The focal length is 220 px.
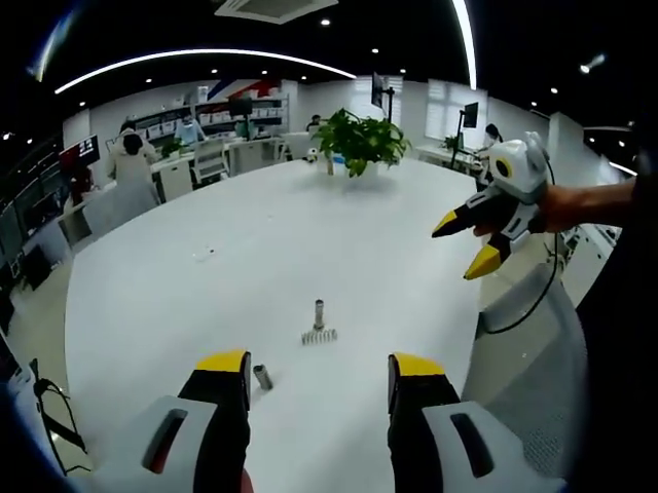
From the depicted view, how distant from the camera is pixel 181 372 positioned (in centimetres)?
23.4

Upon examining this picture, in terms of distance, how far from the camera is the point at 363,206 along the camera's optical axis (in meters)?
0.71

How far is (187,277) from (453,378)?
1.736 ft

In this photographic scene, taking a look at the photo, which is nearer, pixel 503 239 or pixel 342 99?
pixel 503 239

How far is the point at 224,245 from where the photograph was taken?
1.660ft

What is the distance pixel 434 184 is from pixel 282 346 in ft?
3.71

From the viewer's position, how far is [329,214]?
655 millimetres

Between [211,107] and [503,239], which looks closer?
[503,239]

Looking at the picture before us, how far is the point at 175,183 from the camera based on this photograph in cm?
216.6

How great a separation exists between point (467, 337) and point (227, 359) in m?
0.37

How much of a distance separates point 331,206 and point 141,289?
0.60 m

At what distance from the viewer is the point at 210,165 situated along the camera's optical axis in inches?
97.94

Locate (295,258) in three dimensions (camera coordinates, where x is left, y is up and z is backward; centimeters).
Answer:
(6.2, -0.5, -46.9)

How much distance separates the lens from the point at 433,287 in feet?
1.30

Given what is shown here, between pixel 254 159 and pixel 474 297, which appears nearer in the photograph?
pixel 474 297

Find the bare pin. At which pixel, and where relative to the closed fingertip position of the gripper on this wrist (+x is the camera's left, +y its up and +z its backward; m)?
(318, 313), offset (0.012, -0.023, -0.184)

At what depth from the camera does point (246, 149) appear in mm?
2641

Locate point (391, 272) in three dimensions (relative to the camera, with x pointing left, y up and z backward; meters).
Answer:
(-0.139, -0.035, -0.434)
